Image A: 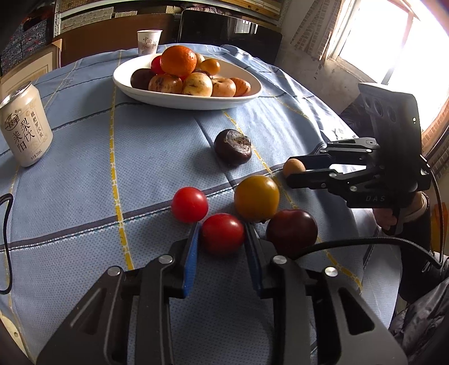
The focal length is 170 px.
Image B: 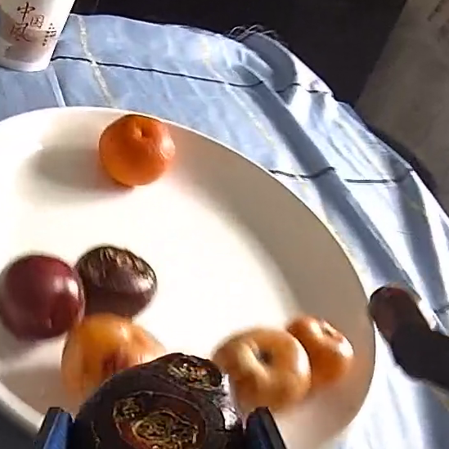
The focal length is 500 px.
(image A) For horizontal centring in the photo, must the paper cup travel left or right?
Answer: Right
